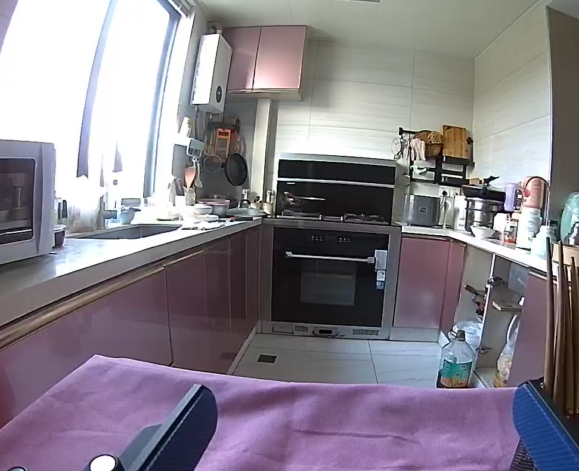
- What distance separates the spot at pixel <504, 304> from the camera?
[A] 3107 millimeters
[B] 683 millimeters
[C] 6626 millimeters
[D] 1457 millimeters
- D
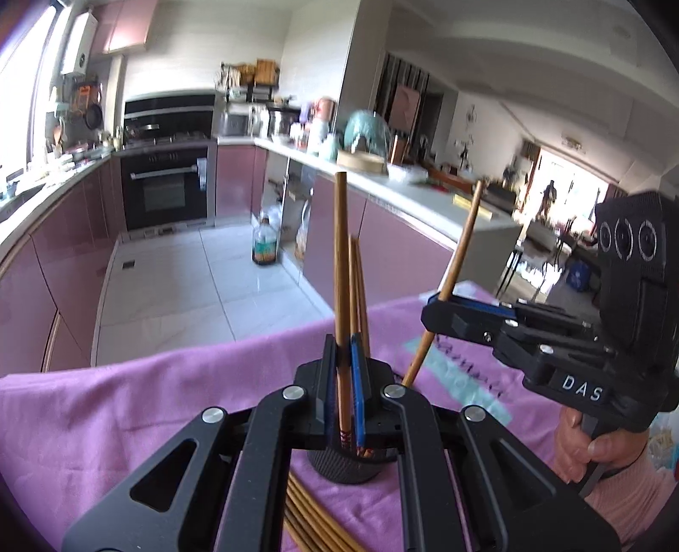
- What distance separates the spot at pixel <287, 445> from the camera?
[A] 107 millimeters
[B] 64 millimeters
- B
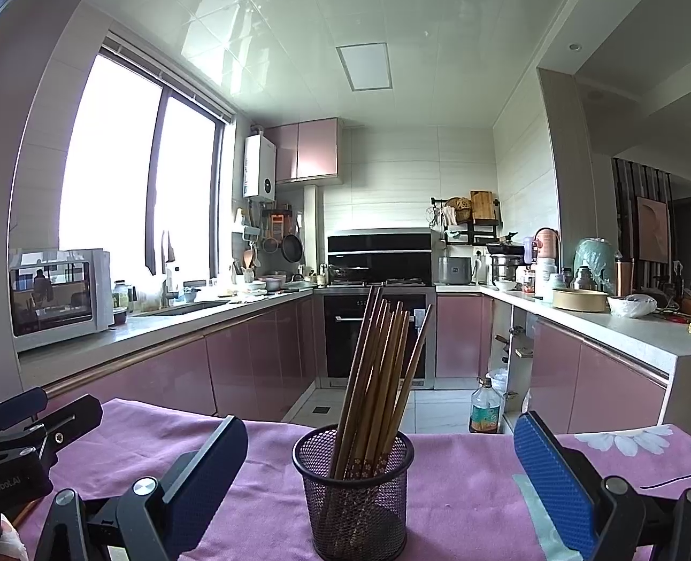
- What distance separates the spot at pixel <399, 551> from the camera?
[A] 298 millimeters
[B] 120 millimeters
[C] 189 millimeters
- C
